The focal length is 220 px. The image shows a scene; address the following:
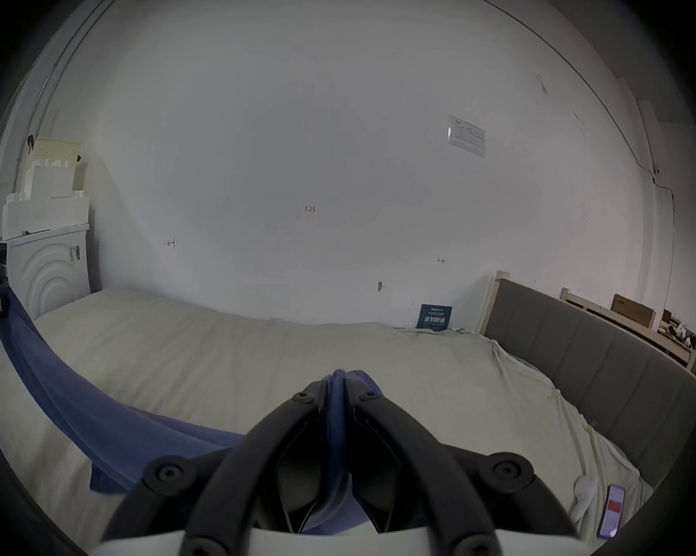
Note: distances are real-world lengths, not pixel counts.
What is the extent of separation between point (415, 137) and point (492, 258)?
703 millimetres

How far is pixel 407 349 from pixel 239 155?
3.337 feet

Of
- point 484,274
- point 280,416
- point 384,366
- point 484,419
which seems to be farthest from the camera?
point 484,274

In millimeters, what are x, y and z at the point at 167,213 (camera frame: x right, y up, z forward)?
(-819, 306, 785)

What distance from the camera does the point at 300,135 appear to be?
0.79m

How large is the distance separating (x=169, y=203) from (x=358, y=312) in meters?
1.02

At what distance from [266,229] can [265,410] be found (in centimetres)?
68.5

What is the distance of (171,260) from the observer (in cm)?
83.4

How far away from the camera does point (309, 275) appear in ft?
3.05

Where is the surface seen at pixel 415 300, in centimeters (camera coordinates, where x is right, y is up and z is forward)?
(31.3, -10.2, 101.3)

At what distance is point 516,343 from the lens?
74.0cm

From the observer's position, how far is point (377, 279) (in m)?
0.97

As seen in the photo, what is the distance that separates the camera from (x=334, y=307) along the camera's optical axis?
97.3 cm

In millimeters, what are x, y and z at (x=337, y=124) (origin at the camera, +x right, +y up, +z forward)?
(-37, 639, 798)

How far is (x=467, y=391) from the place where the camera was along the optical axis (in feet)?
1.77

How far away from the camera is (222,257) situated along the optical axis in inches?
34.07

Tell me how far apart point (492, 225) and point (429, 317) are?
571mm

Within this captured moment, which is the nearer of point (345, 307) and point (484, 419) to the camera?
point (484, 419)

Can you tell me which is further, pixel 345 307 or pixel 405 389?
pixel 345 307

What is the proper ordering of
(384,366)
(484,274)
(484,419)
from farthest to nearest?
(484,274) > (384,366) > (484,419)

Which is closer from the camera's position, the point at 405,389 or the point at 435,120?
the point at 405,389

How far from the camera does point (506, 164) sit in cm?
91.1

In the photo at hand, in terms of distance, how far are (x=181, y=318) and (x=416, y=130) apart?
1.25 meters
